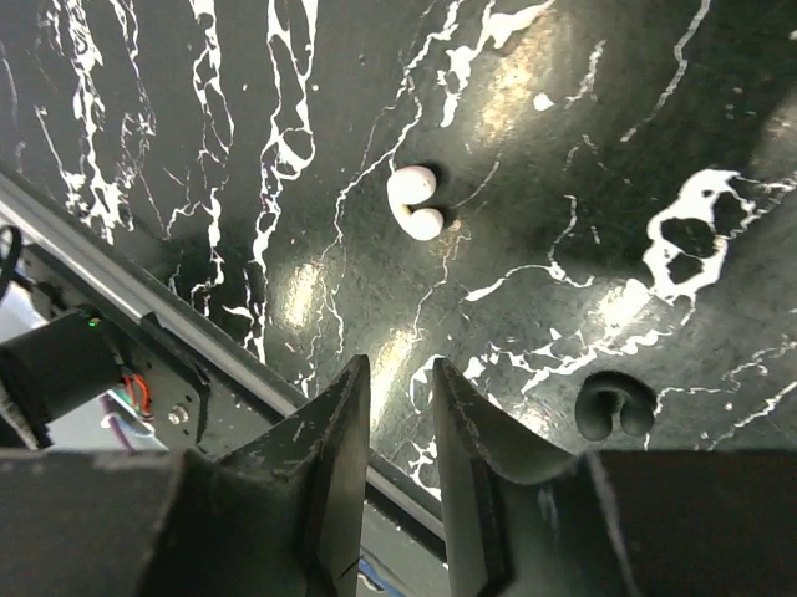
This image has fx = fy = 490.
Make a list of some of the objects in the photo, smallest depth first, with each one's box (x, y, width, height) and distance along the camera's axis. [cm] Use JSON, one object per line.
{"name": "white curved object", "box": [387, 165, 56, 76], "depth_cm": 17.9}
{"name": "black curved object", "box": [575, 371, 81, 71], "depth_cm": 18.1}

